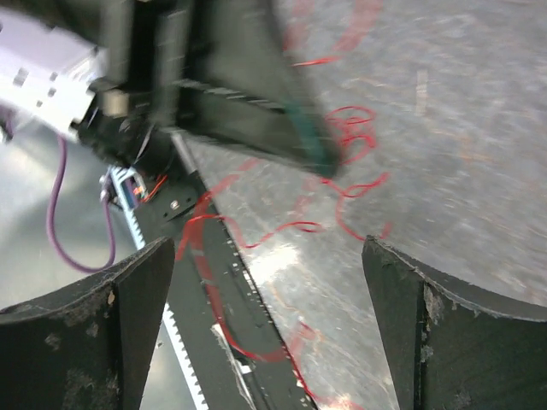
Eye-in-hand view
In the real scene, point 35,160 and point 416,313 are separated by 68.5 cm, point to point.
The distance between the lens and point 501,335 is 6.1 cm.
Seen from the camera, of point 191,175 and point 416,313 the further one is point 191,175.
The distance between the lens and point 260,38 is 13.5 cm.
Point 95,290 lies at roughly 8.8 cm from the camera.
